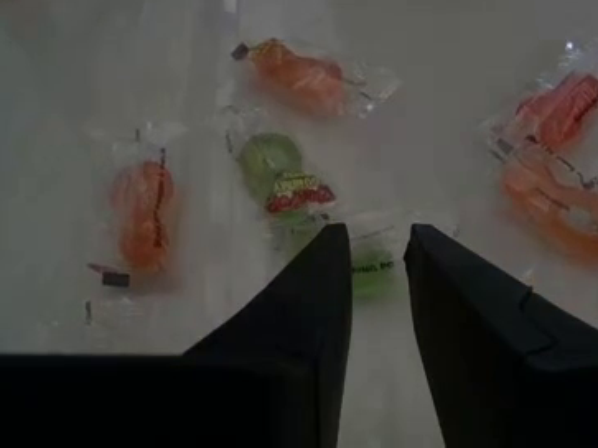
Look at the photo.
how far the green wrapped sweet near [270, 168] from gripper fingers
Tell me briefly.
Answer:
10.8 cm.
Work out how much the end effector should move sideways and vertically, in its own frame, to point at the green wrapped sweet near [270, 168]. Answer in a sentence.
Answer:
The gripper should go 3.5 cm to the left and 2.4 cm down.
